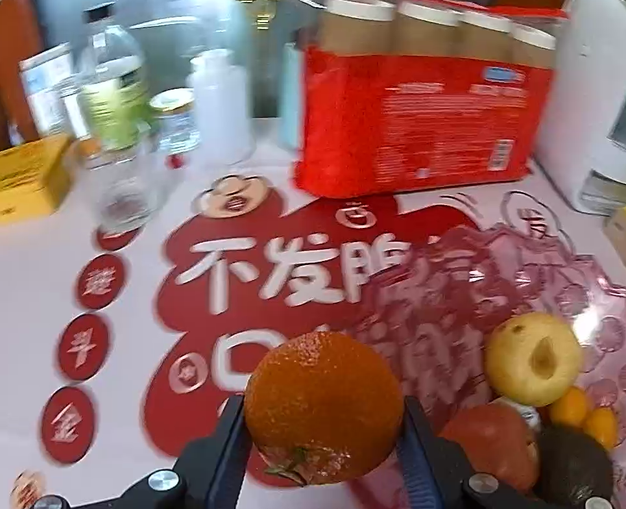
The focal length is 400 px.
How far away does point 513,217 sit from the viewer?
401 mm

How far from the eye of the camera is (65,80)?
0.39 meters

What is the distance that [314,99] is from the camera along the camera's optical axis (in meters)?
0.33

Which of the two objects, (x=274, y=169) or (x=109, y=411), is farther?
(x=274, y=169)

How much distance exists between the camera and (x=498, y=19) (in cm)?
30.5

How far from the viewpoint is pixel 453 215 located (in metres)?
0.40

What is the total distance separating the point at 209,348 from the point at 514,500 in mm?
255

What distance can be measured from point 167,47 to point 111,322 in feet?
1.15

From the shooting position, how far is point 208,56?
0.36 m

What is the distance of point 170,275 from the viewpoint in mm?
331

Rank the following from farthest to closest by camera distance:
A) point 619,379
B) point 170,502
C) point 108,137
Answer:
point 108,137 > point 619,379 > point 170,502

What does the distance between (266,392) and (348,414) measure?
0.069 feet

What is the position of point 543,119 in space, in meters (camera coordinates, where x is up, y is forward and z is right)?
(0.180, 0.427, 0.288)

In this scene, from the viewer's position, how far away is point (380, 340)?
236 millimetres

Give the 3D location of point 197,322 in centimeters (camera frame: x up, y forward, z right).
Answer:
(-5.2, 30.1, -9.1)

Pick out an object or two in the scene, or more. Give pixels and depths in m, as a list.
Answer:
- orange [324, 405]: 0.088 m

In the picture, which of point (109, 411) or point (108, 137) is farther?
point (108, 137)

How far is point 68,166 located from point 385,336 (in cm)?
41.4
